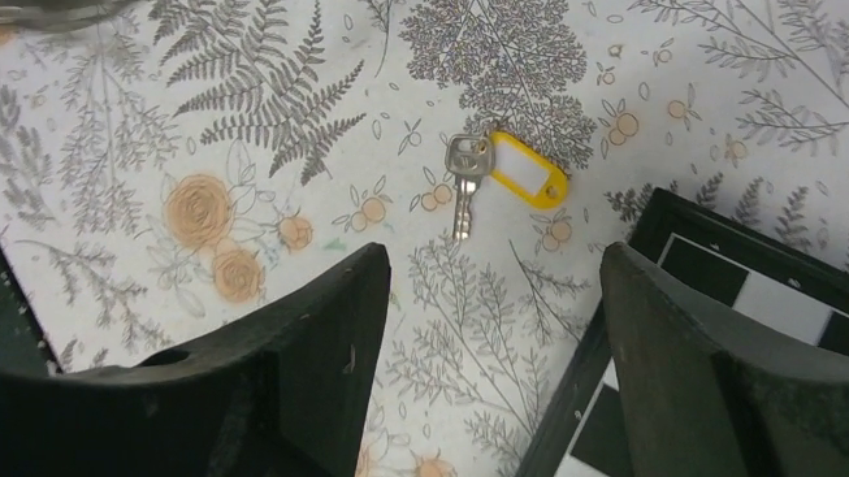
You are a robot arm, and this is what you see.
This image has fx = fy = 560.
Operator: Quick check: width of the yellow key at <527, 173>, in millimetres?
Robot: I'd put it at 22 millimetres.
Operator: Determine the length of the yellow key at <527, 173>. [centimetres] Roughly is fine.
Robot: close to 4 centimetres
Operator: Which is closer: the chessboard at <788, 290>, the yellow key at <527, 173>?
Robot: I'd say the chessboard.
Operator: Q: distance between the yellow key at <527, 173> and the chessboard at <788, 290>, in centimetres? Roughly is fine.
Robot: About 13 centimetres.
